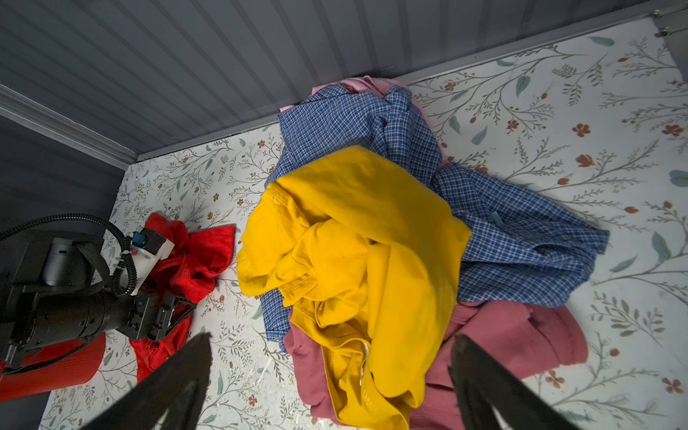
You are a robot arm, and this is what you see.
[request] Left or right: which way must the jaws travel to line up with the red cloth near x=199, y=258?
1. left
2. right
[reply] 1.
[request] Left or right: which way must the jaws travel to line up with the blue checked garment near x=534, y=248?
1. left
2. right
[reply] 2.
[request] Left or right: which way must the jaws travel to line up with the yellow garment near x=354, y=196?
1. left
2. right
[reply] 2.
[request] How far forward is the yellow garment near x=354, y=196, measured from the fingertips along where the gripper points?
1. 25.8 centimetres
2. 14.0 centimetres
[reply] 2.
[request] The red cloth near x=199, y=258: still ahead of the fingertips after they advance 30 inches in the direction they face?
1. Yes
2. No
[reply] 2.
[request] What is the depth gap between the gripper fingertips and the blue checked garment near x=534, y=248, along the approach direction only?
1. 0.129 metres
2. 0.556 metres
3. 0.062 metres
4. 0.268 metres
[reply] 1.
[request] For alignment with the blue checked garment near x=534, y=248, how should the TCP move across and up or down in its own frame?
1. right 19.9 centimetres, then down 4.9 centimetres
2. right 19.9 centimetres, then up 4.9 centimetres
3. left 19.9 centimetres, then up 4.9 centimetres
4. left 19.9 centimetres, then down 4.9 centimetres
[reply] 1.
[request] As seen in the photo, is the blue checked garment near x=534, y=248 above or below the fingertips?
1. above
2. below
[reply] 1.
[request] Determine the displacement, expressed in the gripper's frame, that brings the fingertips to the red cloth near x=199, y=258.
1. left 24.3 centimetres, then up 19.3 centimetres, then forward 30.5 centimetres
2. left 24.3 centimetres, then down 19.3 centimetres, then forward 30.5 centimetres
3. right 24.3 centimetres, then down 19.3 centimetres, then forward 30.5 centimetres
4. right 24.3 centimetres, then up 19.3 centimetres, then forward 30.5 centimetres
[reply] 2.
